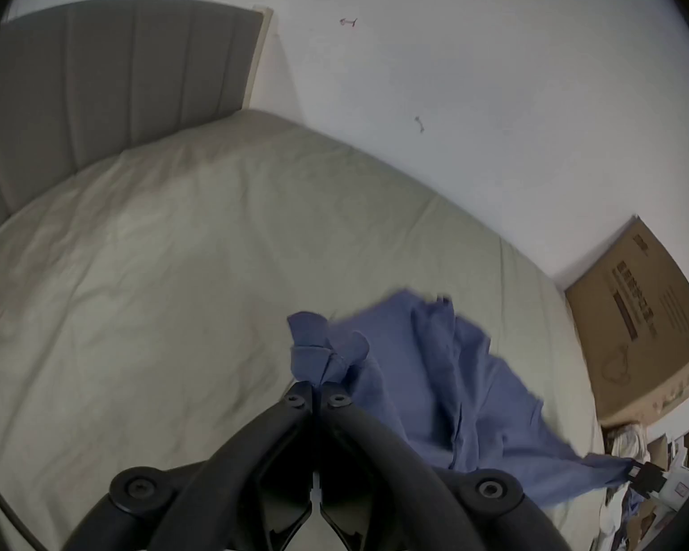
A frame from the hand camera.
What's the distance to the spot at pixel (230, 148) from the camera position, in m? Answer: 0.486 metres
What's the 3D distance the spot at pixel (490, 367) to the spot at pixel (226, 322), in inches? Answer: 13.7 inches
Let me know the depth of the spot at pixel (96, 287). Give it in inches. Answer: 7.6 inches
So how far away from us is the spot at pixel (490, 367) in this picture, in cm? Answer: 31.0 centimetres
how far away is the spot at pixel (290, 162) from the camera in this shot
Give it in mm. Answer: 528 millimetres
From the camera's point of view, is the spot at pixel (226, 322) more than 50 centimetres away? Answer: no
